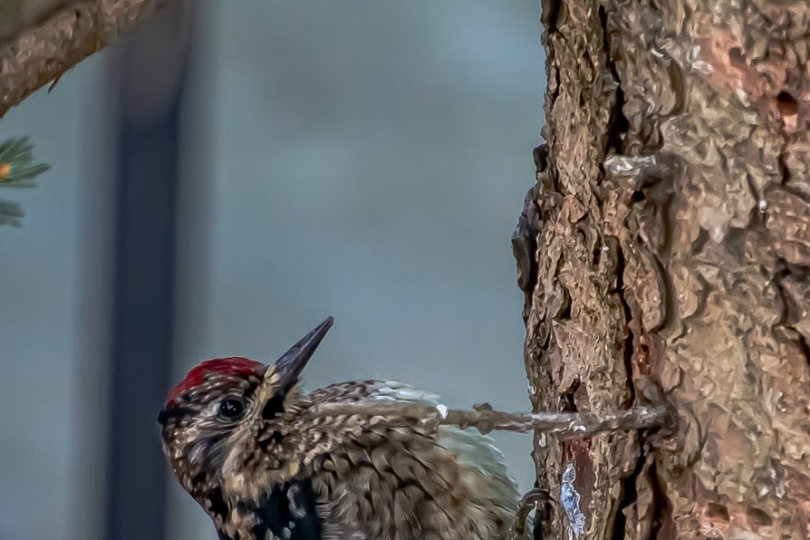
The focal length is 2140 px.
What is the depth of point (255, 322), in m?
1.27
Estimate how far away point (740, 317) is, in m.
0.46
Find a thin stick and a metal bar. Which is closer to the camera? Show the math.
Thin stick: pixel (506, 418), depth: about 47.6 cm
Metal bar: pixel (140, 359), depth: about 97.5 cm
Comparison: 47.6 < 97.5
Closer: thin stick
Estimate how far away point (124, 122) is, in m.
0.94
